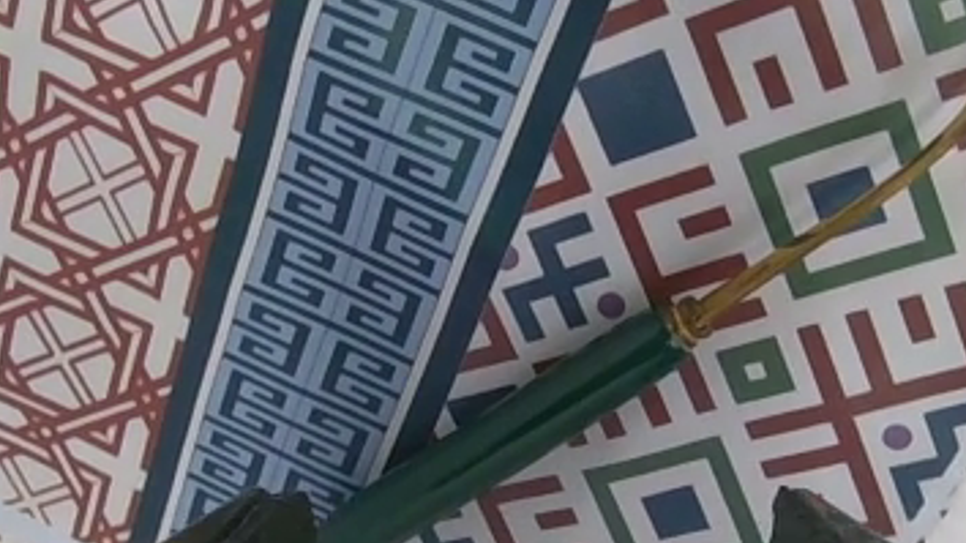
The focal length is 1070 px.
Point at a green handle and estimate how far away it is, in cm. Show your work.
Pixel: (637, 350)
Opposite edges: (480, 416), (517, 473)
Size in the image = √((517 - 480)² + (473 - 416)²) = 68 px
Real size ≈ 1.2 cm
Distance = focal length · real size / size in the image = 1070 · 1.2 / 68 = 18.9 cm
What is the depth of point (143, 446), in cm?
21.5
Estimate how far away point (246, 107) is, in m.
0.182
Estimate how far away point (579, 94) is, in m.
0.168
